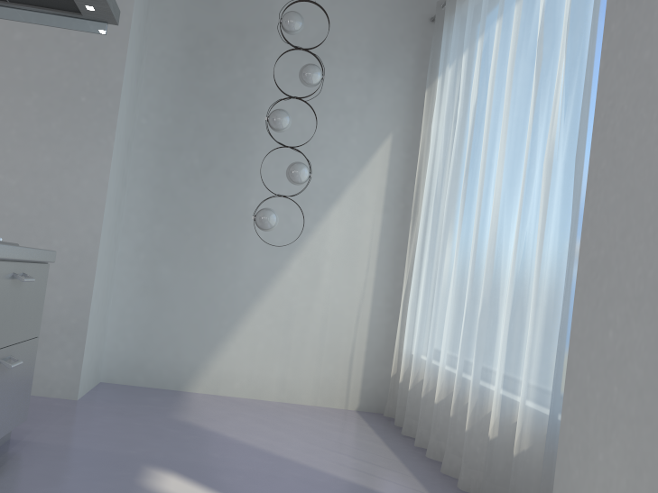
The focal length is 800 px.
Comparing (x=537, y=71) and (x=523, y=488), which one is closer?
(x=523, y=488)

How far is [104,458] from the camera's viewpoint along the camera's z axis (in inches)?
143

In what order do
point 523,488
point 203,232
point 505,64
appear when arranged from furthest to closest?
1. point 203,232
2. point 505,64
3. point 523,488

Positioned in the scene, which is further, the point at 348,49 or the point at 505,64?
the point at 348,49

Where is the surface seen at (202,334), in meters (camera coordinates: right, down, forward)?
(-0.94, 0.66, 5.96)

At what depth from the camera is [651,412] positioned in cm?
222

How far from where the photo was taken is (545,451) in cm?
294

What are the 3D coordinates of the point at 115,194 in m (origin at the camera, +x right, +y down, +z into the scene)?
(-1.45, -0.36, 5.42)

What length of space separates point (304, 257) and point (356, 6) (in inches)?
78.0

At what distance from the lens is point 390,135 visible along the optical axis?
6.18m

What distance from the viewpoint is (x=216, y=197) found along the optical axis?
6.00 metres

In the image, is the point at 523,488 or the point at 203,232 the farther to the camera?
the point at 203,232

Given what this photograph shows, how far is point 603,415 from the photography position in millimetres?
2486

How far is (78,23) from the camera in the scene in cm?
381

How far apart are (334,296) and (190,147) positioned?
1558mm

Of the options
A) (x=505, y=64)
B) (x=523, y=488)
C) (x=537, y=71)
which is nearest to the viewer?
(x=523, y=488)

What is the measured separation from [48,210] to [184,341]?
1.48m

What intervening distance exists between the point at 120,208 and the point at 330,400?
6.91 feet

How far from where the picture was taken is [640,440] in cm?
225

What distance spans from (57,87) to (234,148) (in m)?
1.43

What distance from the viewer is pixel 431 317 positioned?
4.87m

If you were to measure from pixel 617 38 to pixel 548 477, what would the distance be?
5.16ft

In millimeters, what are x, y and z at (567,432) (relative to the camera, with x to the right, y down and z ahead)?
(807, 630, 2724)
